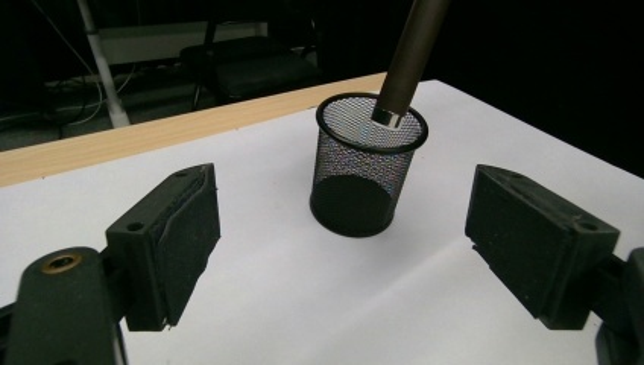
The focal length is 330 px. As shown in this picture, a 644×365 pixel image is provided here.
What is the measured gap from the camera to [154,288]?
69mm

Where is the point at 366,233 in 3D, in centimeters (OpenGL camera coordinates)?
(4.0, -4.5, -29.7)

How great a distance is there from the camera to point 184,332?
218mm

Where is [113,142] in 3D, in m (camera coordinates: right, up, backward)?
(-0.254, 0.049, -0.399)

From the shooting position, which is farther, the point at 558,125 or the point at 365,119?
the point at 558,125

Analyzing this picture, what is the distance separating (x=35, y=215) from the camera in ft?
0.913

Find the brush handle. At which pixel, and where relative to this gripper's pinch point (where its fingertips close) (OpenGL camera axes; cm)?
(410,52), offset (3.7, 7.1, -6.3)

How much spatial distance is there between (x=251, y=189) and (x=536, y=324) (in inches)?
10.61

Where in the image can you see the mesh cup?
(368,163)

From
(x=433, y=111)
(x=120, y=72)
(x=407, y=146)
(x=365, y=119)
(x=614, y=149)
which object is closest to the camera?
(x=407, y=146)

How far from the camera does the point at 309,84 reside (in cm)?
115.8

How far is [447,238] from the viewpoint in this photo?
0.309 meters

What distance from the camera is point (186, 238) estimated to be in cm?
8.0

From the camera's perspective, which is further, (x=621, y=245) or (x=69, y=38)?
(x=69, y=38)

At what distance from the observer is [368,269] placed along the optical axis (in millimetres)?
272

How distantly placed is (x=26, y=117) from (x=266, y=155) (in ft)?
5.328

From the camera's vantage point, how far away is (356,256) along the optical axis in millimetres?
282

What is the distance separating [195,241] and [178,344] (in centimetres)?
16.7

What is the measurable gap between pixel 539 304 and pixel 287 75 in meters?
1.106
